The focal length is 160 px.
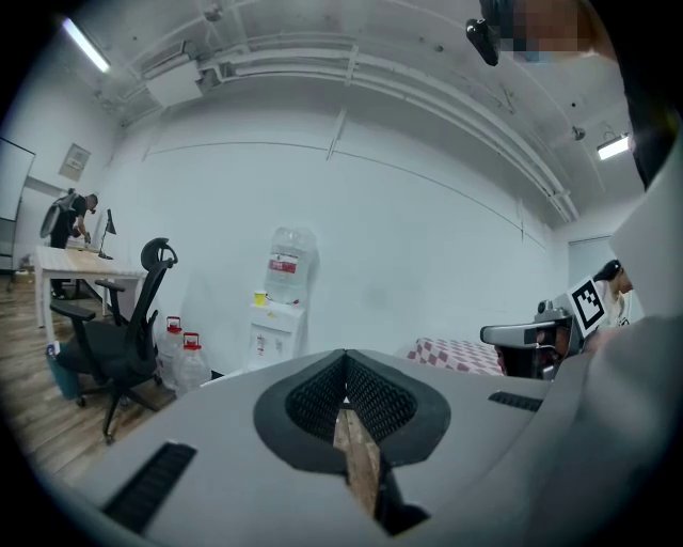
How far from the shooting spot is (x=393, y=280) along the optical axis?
1.200 metres

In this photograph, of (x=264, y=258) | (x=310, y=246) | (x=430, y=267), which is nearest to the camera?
(x=310, y=246)

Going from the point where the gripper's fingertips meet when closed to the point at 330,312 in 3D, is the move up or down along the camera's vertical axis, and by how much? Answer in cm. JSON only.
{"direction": "down", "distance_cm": 23.7}

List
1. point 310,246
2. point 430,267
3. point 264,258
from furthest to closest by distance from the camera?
1. point 430,267
2. point 264,258
3. point 310,246

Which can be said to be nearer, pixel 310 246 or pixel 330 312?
pixel 310 246

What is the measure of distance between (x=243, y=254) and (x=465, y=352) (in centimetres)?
175.2

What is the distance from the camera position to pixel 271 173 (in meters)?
1.147

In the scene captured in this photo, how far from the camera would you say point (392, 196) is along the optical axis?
48.59 inches

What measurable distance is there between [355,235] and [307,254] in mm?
413

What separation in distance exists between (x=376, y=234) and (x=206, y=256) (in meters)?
1.379

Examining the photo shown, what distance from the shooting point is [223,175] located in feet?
3.630

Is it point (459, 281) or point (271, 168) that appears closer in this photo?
point (271, 168)

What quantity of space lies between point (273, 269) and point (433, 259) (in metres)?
1.219

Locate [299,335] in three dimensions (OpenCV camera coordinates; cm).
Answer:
(-27.8, 40.5, 97.2)

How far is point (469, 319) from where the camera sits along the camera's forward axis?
1.255m

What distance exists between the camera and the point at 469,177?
1349 millimetres

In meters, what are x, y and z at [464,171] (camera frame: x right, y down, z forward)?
(1.347, -1.122, 1.349)

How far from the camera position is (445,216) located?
1.277 m

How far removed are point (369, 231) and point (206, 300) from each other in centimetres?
142.2

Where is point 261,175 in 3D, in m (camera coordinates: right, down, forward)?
(-0.672, -0.810, 1.139)

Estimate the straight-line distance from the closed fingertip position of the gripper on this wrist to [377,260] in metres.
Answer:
1.126

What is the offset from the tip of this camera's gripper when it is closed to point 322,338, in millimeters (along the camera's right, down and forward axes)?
(-156, 432, 1030)

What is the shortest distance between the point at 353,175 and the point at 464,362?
4.962ft

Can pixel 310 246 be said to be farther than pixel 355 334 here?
No

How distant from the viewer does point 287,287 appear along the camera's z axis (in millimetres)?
921

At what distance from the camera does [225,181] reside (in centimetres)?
110.8

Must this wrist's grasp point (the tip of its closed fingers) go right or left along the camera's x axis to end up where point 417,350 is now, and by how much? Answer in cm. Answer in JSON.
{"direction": "right", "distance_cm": 56.9}
